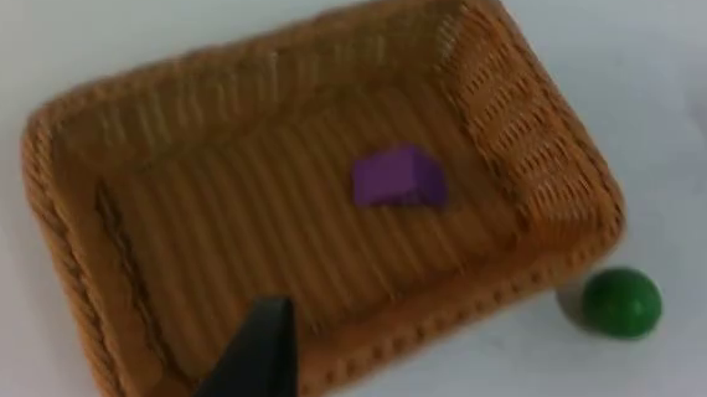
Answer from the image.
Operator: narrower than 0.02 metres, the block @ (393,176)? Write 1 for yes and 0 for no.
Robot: 0
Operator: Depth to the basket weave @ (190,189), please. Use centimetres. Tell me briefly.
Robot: In this image, the depth of the basket weave @ (190,189) is roughly 46.6 centimetres.
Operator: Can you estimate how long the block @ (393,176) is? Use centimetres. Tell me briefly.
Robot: From one end to the other, the block @ (393,176) is roughly 5.9 centimetres.
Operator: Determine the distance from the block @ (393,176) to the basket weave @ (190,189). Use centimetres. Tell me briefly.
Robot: The Euclidean distance from the block @ (393,176) to the basket weave @ (190,189) measures 12.5 centimetres.
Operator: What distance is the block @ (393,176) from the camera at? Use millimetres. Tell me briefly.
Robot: From where the picture was taken, the block @ (393,176) is about 464 millimetres away.
